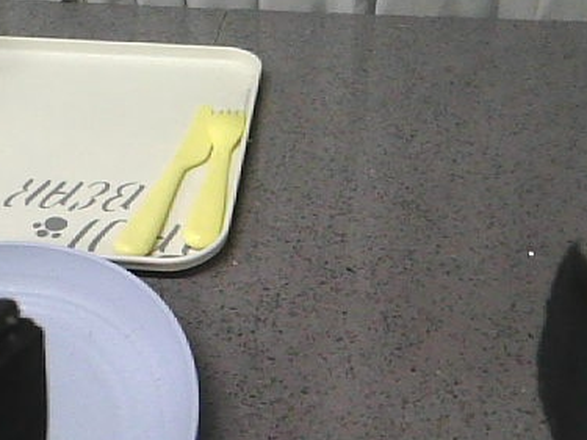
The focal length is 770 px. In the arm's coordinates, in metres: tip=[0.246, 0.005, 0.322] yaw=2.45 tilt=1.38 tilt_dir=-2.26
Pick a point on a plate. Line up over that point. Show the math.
Plate: at (121, 367)
Where the gripper would land: below the picture
Offset right in the picture ~ -0.081 m
Offset up in the picture ~ 0.177 m
Picture right, in the arm's axes = (cos(yaw), sin(yaw)) = (cos(2.45), sin(2.45)) = (-0.770, 0.638)
Picture up, in the arm's axes = (-sin(yaw), cos(yaw)) = (-0.638, -0.770)
Move = offset right * picture right + offset up * picture up = -0.081 * (-0.770, 0.638) + 0.177 * (-0.638, -0.770) = (-0.051, -0.188) m
Goal = tip + move = (0.246, 0.005) + (-0.051, -0.188) = (0.195, -0.183) m
Length of the move = sqrt((-0.051)**2 + (-0.188)**2) = 0.195 m
Lined up already (within 0.02 m)? 0.195 >= 0.02, so no
